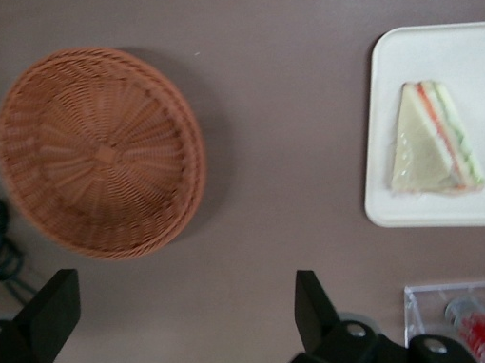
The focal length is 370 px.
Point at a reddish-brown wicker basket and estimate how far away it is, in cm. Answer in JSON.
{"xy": [99, 143], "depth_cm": 52.3}
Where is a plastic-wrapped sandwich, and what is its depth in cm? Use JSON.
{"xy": [436, 162], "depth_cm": 41.7}
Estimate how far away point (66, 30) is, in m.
0.500
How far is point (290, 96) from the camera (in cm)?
49.2
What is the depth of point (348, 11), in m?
0.457
